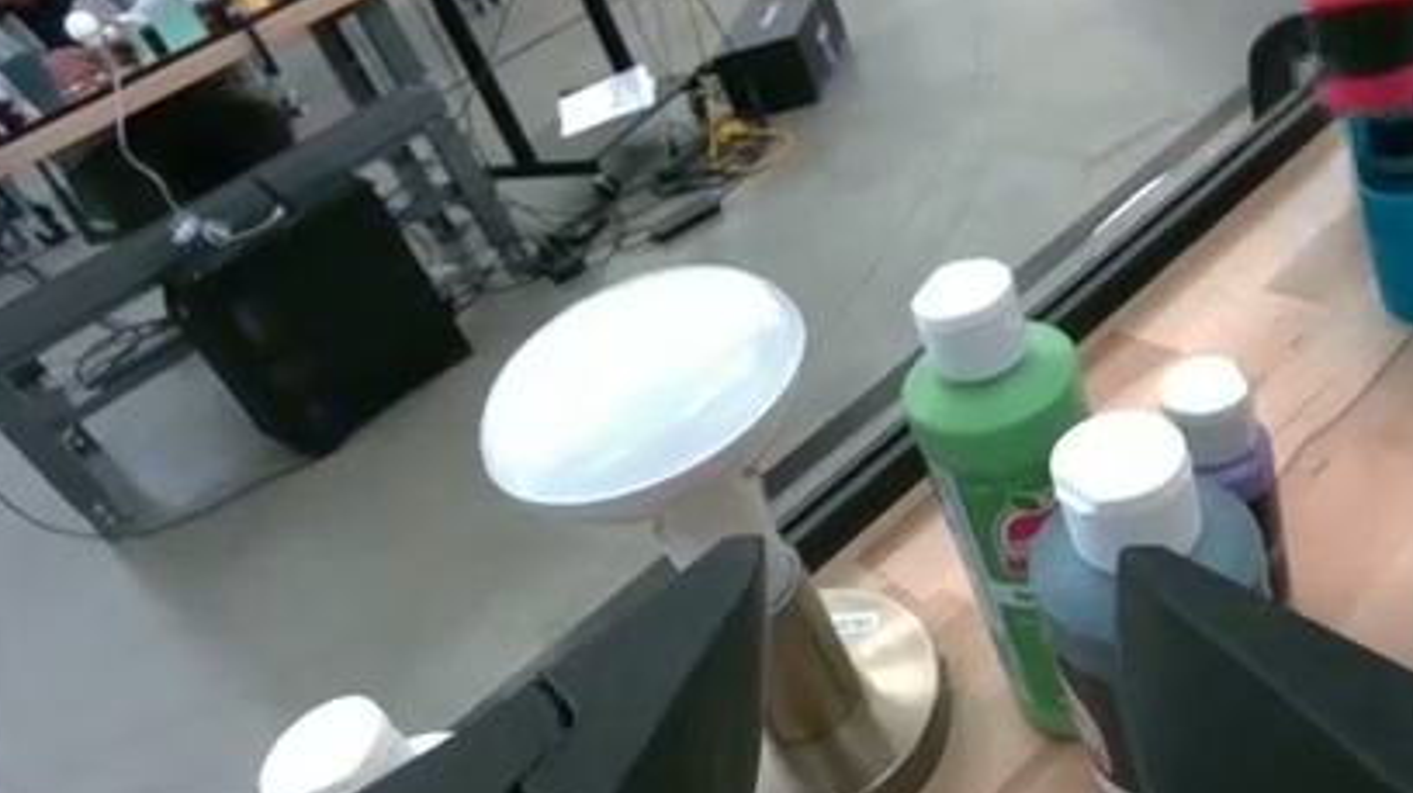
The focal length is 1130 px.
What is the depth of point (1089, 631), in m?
0.229
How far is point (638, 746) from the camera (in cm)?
6.6
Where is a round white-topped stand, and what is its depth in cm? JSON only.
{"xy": [635, 410], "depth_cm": 29.3}
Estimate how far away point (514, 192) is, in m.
3.356
